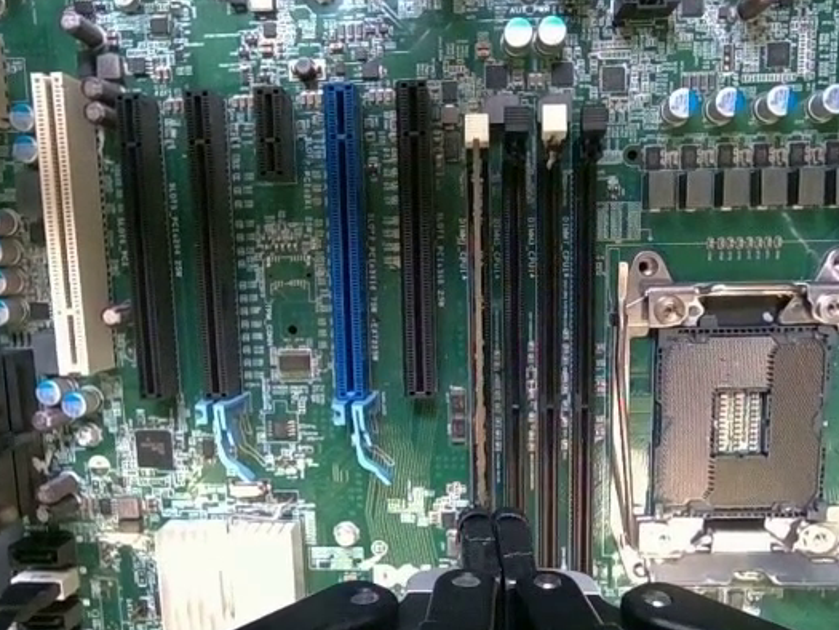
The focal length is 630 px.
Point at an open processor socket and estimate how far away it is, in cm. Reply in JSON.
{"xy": [743, 421], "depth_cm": 18.9}
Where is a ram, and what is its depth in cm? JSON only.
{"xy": [481, 307], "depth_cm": 18.6}
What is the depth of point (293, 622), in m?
0.093
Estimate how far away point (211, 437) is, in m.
0.199
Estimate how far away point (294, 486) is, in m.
0.200
